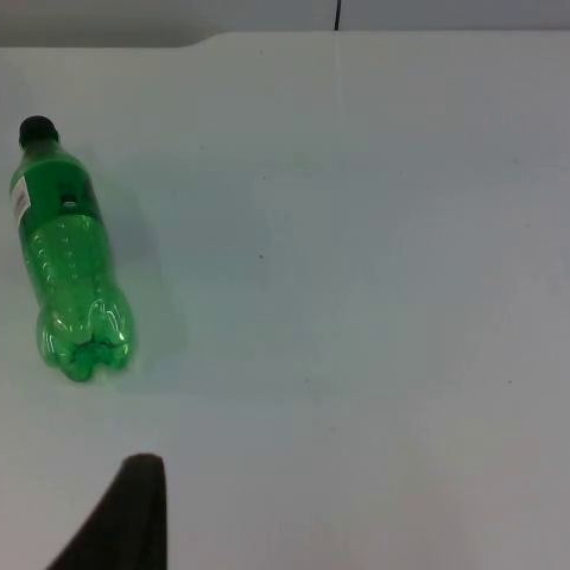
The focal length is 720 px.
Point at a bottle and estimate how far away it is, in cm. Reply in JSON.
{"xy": [86, 329], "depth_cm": 43.2}
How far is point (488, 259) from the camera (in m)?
0.521
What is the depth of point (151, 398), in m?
0.455
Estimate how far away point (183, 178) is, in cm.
59.0
